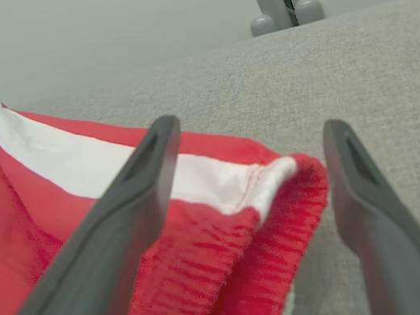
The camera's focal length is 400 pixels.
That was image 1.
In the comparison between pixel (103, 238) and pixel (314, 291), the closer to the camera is pixel (103, 238).
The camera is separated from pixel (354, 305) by 12.6 cm.
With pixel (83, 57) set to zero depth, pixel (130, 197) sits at -60.7 cm.
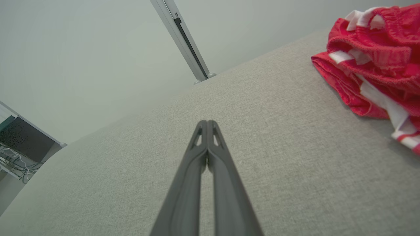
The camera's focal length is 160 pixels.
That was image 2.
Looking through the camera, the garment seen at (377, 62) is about 12.4 cm away.
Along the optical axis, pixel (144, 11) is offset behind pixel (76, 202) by 29.5 cm.
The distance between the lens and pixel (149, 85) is 72.2 cm.
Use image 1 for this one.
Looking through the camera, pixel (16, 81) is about 76.3 cm away.
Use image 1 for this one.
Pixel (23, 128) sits 28.0 cm from the camera.
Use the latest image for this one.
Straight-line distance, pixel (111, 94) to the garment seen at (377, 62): 85.5 cm.
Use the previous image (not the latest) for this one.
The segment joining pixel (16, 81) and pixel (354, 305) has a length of 77.4 cm.
